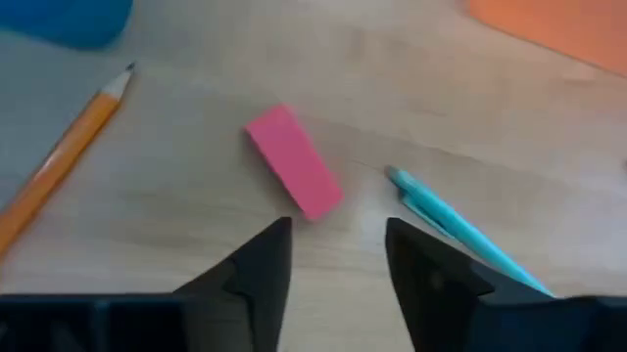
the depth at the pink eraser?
5.3 inches
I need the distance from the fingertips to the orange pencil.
4.1 inches
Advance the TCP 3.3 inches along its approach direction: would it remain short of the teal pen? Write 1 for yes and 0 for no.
0
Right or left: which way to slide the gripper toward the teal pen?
right
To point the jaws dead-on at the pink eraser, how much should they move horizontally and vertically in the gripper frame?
0.8 inches left / 0.6 inches up
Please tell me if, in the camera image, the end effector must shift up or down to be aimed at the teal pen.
down
